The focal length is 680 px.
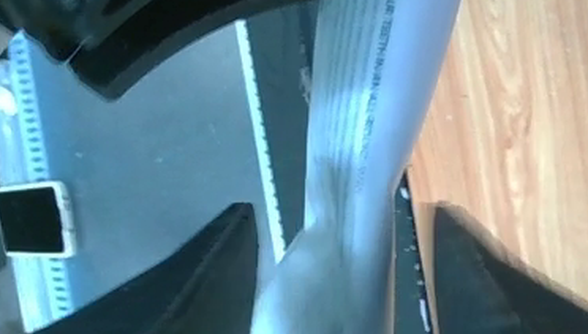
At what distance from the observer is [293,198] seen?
0.503 m

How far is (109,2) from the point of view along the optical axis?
0.103 m

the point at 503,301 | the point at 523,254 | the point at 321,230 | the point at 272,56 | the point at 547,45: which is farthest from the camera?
the point at 272,56

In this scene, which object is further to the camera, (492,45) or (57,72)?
(57,72)

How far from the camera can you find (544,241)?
1.242 feet

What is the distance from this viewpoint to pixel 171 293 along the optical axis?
0.094 metres

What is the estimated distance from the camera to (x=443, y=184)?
419 millimetres

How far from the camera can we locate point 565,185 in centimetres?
36.5

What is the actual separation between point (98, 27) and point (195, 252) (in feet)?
0.127

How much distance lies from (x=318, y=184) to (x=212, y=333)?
0.060 m

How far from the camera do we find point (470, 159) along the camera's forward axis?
403 mm

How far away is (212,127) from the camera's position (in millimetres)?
560

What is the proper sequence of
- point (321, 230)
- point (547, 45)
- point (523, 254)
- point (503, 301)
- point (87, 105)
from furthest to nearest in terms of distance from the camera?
point (87, 105) → point (523, 254) → point (547, 45) → point (321, 230) → point (503, 301)

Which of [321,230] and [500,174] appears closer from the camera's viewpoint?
[321,230]

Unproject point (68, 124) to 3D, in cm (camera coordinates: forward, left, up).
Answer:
(71.8, 23.1, 4.5)

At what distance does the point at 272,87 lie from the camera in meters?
0.501

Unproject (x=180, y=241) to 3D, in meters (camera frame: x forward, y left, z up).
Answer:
(0.611, 0.098, -0.065)

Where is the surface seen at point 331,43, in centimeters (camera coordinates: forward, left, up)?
(14.4, -0.8, 2.6)

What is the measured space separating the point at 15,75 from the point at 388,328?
2.428ft

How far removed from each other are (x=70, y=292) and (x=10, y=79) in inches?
9.82

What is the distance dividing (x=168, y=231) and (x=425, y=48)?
20.27 inches

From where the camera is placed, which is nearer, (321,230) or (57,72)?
(321,230)

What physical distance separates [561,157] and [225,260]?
0.302 meters
